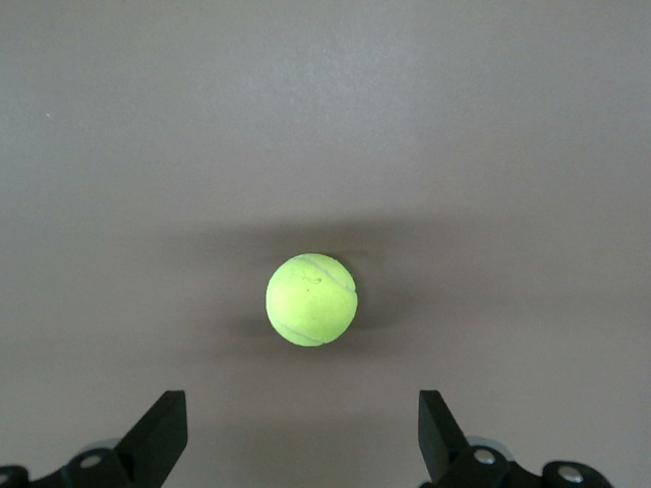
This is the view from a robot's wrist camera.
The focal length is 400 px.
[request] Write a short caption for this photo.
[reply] A bright yellow-green tennis ball sits on a plain grey surface in front of two black gripper fingers.
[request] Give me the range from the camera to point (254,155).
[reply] About 0.293 m.
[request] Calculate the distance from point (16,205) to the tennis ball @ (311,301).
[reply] About 0.242 m.
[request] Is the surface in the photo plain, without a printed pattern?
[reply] Yes, the surface is plain.
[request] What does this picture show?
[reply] It shows a yellow-green tennis ball on a plain grey surface, with the two black fingers of a gripper at the bottom edge.
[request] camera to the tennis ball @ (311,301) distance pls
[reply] About 0.263 m.
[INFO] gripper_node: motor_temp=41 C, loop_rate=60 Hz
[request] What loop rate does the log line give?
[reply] 60 Hz
